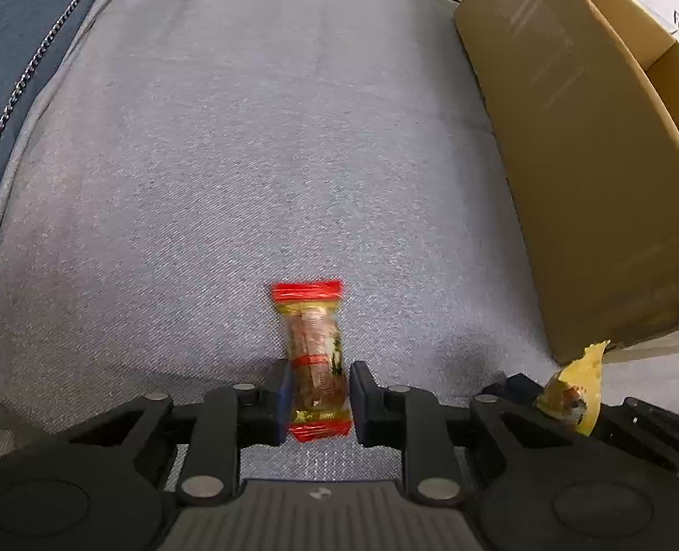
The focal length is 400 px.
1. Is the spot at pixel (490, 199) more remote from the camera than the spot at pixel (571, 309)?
Yes.
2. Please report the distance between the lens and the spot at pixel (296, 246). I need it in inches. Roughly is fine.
8 in.
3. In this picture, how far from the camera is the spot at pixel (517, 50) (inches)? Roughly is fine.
10 in.
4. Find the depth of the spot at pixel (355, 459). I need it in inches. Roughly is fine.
7 in.
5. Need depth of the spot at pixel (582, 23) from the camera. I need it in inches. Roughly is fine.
7 in.
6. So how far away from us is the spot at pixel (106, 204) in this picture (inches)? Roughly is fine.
7 in.
